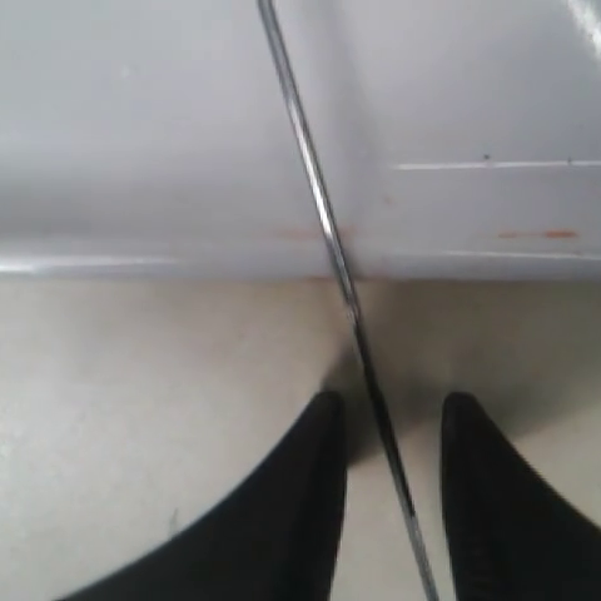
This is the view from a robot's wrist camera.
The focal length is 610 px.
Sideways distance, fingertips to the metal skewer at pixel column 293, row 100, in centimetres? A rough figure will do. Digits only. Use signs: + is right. -2
